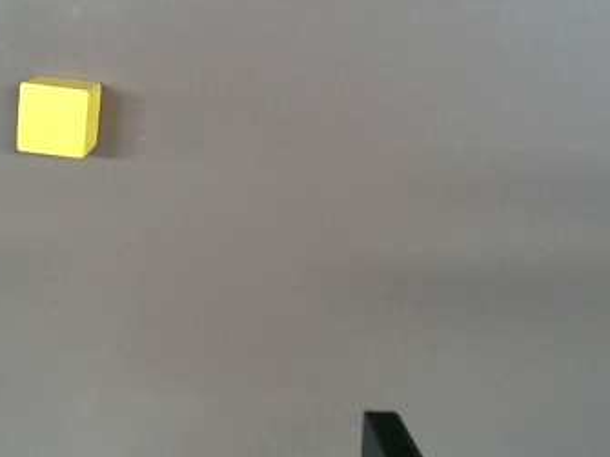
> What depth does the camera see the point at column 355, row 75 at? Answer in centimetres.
52.8 centimeters
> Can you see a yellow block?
yes
